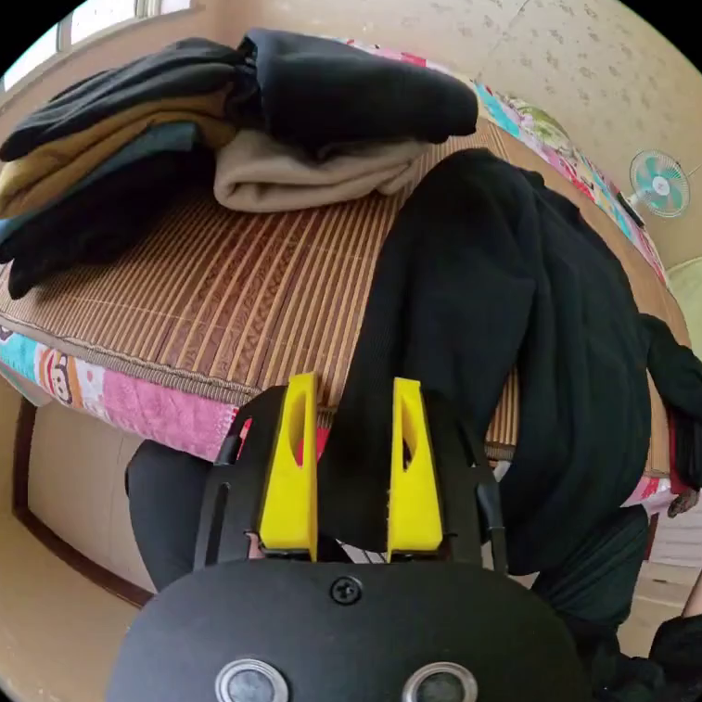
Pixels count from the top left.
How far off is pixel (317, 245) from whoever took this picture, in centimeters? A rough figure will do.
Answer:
Pixel (317, 245) lies at roughly 24 cm from the camera.
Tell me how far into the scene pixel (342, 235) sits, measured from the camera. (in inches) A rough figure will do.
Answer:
The camera sees pixel (342, 235) at a depth of 10 in.
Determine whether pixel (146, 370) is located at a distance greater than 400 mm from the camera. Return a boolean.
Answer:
False
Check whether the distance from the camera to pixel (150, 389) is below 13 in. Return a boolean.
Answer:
True
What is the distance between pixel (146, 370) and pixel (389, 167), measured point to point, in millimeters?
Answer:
The actual distance between pixel (146, 370) and pixel (389, 167) is close to 294 mm.
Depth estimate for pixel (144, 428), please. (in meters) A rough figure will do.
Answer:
Pixel (144, 428) lies at roughly 0.18 m from the camera.
